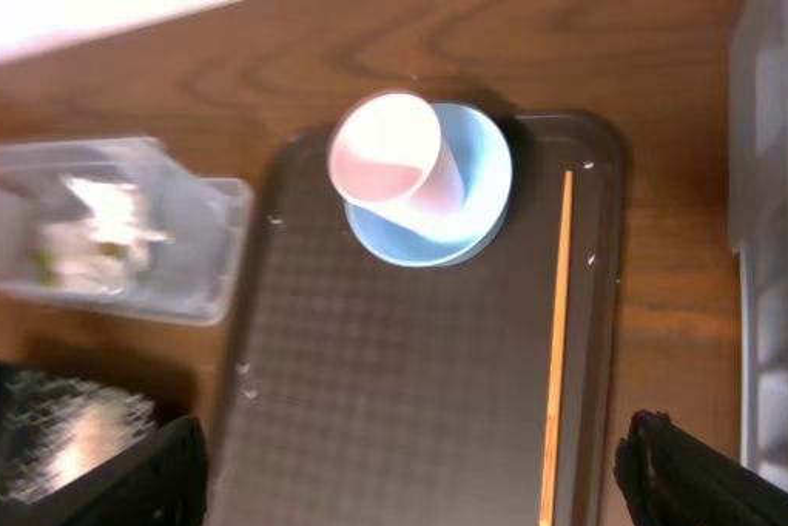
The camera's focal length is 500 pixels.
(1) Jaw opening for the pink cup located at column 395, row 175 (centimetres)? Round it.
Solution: 9 cm
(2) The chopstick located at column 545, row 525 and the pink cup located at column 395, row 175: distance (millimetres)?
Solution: 236 mm
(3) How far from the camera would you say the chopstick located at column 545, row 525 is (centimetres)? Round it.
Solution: 31 cm
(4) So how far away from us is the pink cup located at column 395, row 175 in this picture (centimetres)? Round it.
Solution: 31 cm
